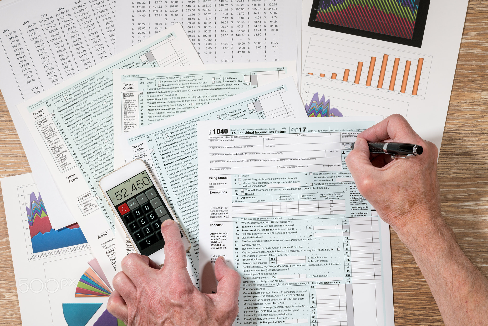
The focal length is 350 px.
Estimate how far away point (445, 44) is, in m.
0.436
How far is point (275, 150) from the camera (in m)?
0.425
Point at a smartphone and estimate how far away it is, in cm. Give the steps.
Position in the image: (140, 208)
Opposite edges: (120, 168), (164, 261)
Size in the image = sqrt((164 - 120)**2 + (261 - 168)**2) = 103 px
True size ~ 12.2 cm
Distance = focal length * true size / size in the image = 350 * 12.2 / 103 = 41.5 cm
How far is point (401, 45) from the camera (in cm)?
44.0
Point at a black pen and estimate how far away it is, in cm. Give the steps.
Position in the image: (393, 148)
Opposite edges: (344, 145), (423, 150)
Size in the image = sqrt((423 - 344)**2 + (150 - 145)**2) = 79 px
True size ~ 7.8 cm
Distance = focal length * true size / size in the image = 350 * 7.8 / 79 = 34.6 cm
